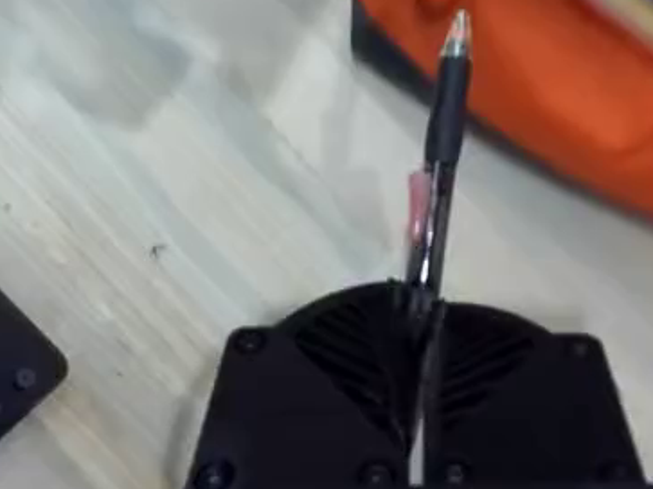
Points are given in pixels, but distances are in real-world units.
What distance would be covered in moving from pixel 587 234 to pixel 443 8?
0.457 ft

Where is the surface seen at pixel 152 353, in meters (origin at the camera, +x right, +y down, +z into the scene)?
(-0.084, 0.053, 0.335)

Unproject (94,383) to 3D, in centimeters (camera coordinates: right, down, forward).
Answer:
(-11.1, 6.8, 33.5)

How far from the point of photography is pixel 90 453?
0.333 m

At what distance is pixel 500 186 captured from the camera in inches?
13.07

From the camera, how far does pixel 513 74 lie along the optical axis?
0.278 meters

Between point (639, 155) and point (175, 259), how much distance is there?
22.4 cm

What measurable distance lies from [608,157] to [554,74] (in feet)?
0.145

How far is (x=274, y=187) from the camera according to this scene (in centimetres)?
33.7

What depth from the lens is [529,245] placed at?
0.330 metres

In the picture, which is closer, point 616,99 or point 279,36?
point 616,99

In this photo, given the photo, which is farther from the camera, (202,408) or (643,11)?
(202,408)

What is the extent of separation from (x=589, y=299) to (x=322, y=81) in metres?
0.177

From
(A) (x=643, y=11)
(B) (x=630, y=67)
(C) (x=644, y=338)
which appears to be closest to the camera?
(B) (x=630, y=67)

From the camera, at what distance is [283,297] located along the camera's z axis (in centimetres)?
33.4

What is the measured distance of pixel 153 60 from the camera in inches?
13.47

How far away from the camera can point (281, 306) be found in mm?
334

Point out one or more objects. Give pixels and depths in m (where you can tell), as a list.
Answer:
- orange bag [599, 110]: 0.271 m
- black pen [443, 128]
